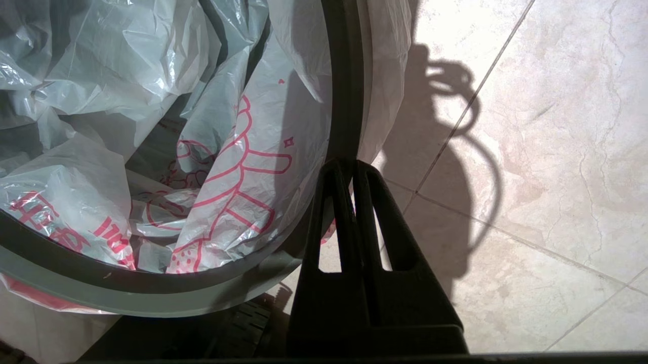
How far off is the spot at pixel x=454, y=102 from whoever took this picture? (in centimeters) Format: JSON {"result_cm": 35.5}
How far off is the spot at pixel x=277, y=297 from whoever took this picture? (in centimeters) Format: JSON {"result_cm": 55.7}
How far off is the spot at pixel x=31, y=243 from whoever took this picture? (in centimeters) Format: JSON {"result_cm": 18.4}
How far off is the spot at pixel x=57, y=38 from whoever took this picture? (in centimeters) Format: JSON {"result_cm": 19.9}
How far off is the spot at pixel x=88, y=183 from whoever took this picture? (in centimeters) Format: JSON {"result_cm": 19.2}
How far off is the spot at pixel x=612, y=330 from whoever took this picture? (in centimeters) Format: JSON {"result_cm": 45.7}
